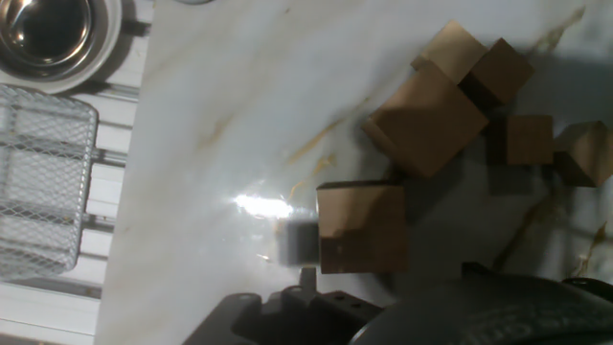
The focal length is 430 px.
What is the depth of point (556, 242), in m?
0.30
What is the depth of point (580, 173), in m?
0.27
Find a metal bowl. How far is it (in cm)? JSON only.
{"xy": [54, 30], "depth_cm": 28.5}
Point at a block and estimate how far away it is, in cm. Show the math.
Location: (362, 228)
Edges: (360, 183), (364, 271)
Apparent size = √((364 − 360)² + (271 − 183)²) = 88 px
True size ≈ 5.1 cm
Depth = focal length × true size ÷ apparent size = 430 × 5.1 ÷ 88 = 24.9 cm
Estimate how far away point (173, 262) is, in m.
0.29
